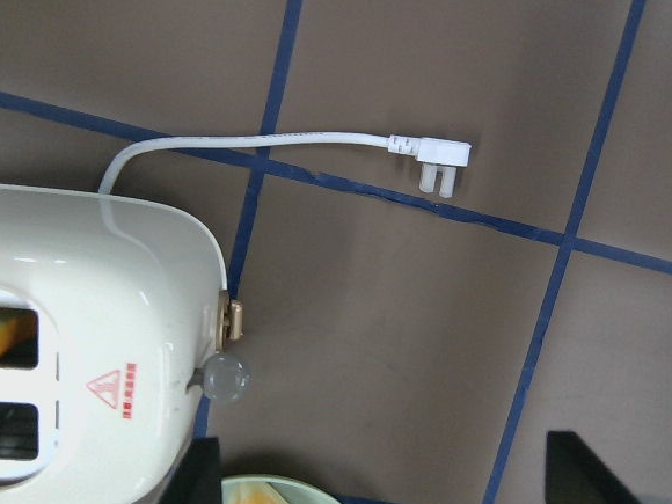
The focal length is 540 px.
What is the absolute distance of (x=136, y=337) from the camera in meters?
0.221

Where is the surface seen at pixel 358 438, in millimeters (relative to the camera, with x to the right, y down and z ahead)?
(17, 144, 413)

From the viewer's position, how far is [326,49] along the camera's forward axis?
36.1cm

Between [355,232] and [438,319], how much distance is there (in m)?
0.092

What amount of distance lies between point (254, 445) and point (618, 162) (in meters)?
0.345

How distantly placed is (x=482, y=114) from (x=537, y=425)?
248 millimetres

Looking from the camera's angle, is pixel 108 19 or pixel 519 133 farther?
pixel 519 133

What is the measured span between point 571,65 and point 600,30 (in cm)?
3.2

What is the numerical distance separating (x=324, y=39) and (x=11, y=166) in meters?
0.225

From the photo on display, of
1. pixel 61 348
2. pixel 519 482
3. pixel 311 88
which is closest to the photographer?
pixel 61 348

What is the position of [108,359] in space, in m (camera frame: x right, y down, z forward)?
(-0.093, 0.044, 0.221)

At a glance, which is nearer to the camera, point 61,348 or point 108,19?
point 61,348

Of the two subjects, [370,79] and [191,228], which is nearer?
[191,228]

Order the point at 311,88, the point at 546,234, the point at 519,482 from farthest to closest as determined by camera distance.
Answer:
the point at 519,482 > the point at 546,234 > the point at 311,88

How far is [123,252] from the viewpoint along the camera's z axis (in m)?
0.235

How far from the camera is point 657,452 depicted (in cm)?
44.0

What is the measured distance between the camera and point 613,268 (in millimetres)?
408

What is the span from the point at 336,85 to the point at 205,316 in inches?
7.18

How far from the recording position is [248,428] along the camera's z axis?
403mm

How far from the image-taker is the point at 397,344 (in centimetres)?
40.3

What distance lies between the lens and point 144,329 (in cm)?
22.3

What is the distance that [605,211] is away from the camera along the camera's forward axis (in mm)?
400

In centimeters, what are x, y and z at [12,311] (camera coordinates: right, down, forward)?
(-13.9, 2.5, 23.1)
